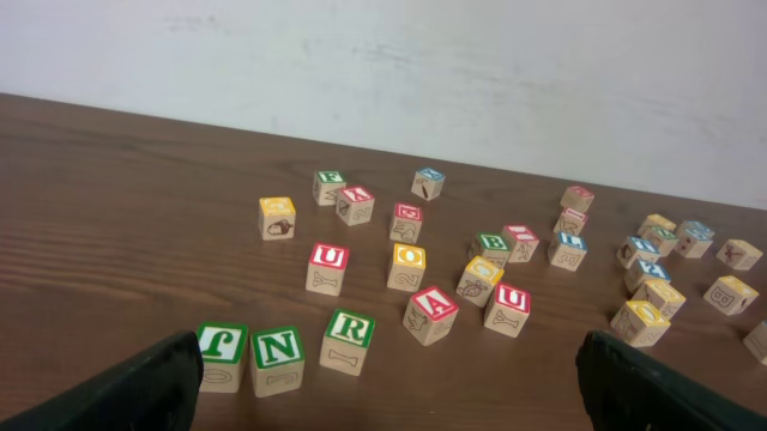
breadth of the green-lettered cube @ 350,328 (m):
0.03
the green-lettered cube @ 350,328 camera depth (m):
0.27
